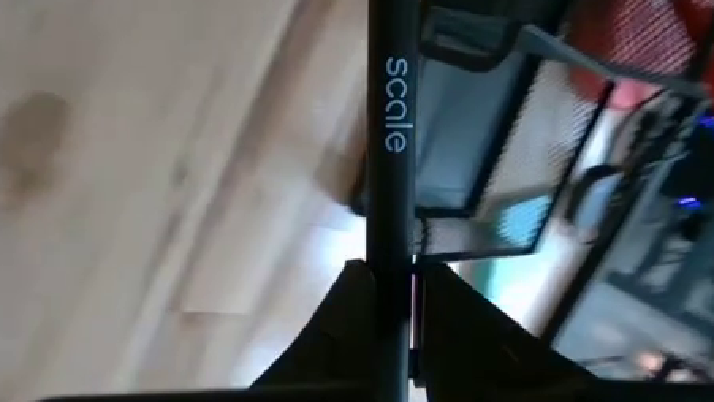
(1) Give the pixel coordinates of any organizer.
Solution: (534, 151)
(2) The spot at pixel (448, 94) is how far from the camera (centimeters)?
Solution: 25.7 cm
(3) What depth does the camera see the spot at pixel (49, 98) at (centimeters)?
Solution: 14.5 cm
